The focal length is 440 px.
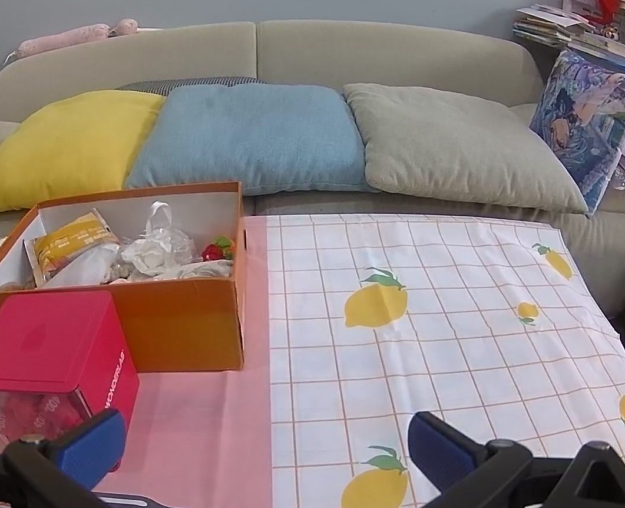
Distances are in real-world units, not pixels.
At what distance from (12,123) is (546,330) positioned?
5.049ft

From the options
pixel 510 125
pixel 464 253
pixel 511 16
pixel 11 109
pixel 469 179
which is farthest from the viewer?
pixel 511 16

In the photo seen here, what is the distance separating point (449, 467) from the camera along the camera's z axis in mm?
98

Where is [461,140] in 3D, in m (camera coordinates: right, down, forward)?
(0.272, -0.210, 0.756)

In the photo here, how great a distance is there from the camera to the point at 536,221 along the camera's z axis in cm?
78.1

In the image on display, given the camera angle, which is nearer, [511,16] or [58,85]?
[58,85]

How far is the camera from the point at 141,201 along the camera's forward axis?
1.798ft

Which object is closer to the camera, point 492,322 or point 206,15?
point 492,322

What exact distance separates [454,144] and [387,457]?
0.568m

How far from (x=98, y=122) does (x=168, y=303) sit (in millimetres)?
614

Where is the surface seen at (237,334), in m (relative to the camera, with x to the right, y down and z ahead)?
(-0.072, 0.077, 0.414)

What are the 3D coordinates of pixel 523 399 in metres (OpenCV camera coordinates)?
(0.230, 0.147, 0.415)

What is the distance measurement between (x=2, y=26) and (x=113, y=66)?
1.996 feet

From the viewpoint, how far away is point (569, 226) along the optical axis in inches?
31.51

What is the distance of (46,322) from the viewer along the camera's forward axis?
1.058ft

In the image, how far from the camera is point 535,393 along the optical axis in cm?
42.0

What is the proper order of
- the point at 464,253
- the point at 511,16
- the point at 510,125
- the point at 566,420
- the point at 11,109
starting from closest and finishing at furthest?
the point at 566,420 → the point at 464,253 → the point at 510,125 → the point at 11,109 → the point at 511,16

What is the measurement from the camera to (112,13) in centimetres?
129.0

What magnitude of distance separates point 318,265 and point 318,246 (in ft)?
0.145

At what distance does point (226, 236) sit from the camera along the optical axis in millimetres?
589

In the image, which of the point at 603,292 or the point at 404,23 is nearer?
the point at 603,292

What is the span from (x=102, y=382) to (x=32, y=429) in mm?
79

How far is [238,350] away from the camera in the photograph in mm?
425
